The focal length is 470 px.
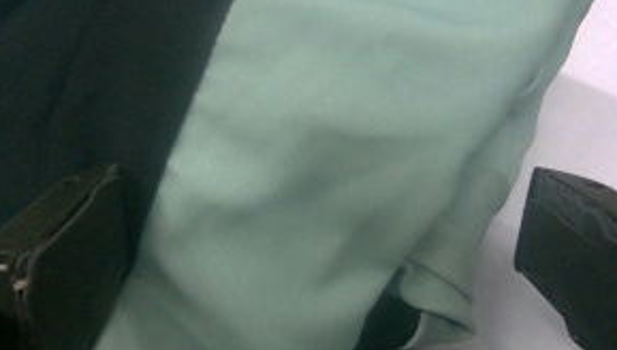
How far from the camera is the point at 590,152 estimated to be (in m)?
0.17

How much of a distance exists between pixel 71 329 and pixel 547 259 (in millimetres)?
83

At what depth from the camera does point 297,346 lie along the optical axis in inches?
3.56

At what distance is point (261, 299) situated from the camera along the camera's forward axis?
0.09 m

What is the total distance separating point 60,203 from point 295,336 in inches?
1.95

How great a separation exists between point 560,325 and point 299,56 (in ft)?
0.34

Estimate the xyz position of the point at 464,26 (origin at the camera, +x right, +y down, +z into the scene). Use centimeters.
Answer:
(3.0, -2.9, 9.1)

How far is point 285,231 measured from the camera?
0.301ft

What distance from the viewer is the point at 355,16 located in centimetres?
9.2

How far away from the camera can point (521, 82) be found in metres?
0.09

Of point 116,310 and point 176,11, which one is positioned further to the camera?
point 176,11

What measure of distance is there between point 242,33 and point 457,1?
44 millimetres

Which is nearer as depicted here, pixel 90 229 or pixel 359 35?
pixel 90 229

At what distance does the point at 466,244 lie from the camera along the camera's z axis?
0.10 meters

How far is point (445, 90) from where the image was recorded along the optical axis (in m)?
0.09

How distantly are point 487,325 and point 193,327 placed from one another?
0.272 feet

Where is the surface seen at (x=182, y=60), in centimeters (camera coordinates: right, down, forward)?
(-2.7, -2.4, 9.5)

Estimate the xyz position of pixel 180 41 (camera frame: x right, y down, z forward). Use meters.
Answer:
(-0.027, -0.028, 0.096)

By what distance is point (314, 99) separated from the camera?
9.1cm

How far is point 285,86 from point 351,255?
36mm

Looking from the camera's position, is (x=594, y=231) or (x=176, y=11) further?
(x=176, y=11)
